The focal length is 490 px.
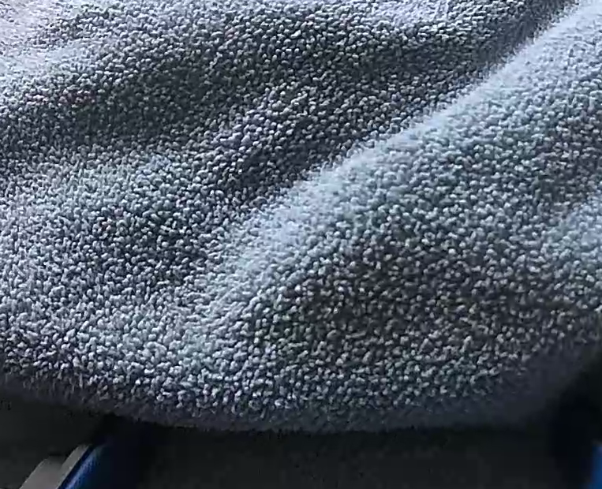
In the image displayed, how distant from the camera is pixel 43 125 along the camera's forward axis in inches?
20.09

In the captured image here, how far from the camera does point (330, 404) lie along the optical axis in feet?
1.232

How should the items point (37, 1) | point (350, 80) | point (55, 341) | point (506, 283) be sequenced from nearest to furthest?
point (506, 283)
point (55, 341)
point (350, 80)
point (37, 1)

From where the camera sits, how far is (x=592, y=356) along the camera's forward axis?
0.344 metres

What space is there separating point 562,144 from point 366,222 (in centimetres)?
18.3

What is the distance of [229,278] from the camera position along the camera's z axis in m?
0.417

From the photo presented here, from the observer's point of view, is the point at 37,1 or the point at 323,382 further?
the point at 37,1

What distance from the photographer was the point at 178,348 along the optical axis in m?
0.406

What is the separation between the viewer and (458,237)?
364 mm

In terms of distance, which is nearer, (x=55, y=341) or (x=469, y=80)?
(x=55, y=341)

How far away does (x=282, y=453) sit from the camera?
0.417m

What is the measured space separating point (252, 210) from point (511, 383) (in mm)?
280

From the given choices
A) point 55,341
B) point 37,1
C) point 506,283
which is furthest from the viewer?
point 37,1

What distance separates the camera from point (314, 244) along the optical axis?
386 millimetres

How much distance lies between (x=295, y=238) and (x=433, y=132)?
14.8cm

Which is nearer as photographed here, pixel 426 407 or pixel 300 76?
pixel 426 407

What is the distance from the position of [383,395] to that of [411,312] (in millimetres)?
70

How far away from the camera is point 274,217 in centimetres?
44.2

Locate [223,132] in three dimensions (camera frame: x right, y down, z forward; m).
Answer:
(-0.080, -0.114, 0.483)

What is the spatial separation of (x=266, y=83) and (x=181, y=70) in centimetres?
9.9

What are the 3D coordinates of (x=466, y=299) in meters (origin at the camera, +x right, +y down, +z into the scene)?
(0.129, 0.042, 0.362)

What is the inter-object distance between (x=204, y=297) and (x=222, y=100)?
0.210 meters

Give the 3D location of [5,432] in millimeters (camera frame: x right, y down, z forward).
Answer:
(-345, 206, 451)
